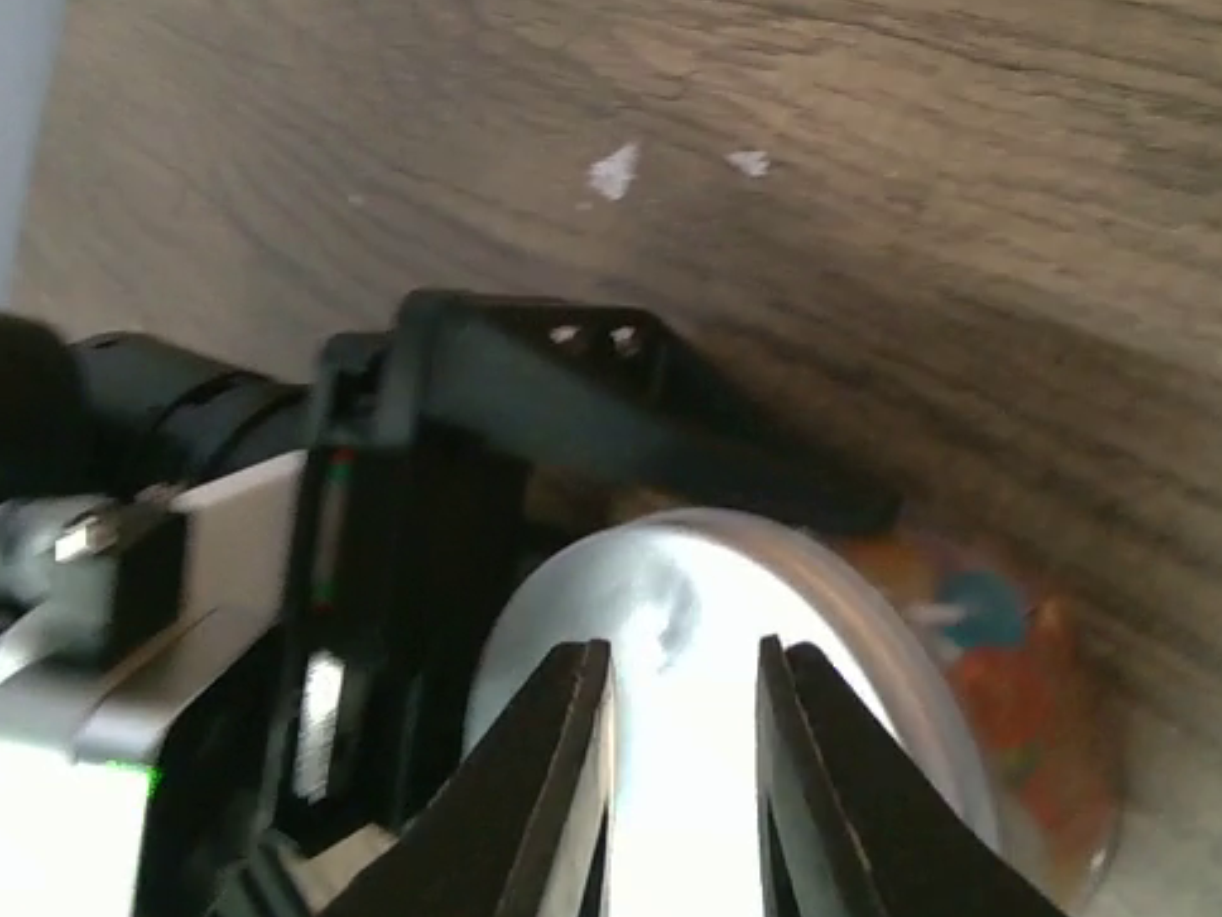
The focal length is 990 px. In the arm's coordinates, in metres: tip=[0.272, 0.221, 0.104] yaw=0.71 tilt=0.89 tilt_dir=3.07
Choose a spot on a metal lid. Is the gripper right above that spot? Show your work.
Metal lid: pixel (690, 584)
Going straight down, the gripper lands at: (932, 639)
Offset right in the image ≈ -0.023 m
Offset up in the image ≈ 0.008 m
Image right, in the arm's axes = (cos(yaw), sin(yaw)) = (cos(0.71), sin(0.71)) = (0.758, 0.652)
Image up, in the arm's axes = (-sin(yaw), cos(yaw)) = (-0.652, 0.758)
Move = offset right × image right + offset up × image up = -0.023 × (0.758, 0.652) + 0.008 × (-0.652, 0.758) = (-0.023, -0.009) m
New position = tip + move = (0.272, 0.221) + (-0.023, -0.009) = (0.249, 0.212) m
Length of the move = √((-0.023)² + (-0.009)²) = 0.025 m
Lined up (within 0.02 m)? 0.025 ≥ 0.02, so no
